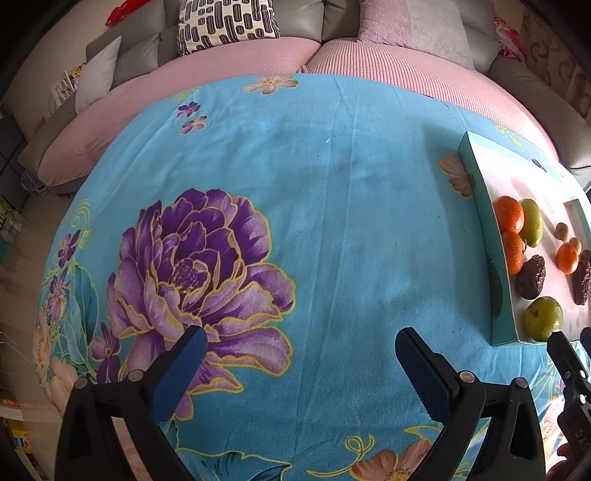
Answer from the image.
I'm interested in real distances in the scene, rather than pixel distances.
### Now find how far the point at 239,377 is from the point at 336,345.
Roughly 0.066 m.

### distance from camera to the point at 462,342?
Roughly 0.126 m.

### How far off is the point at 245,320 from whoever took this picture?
Roughly 0.145 m.

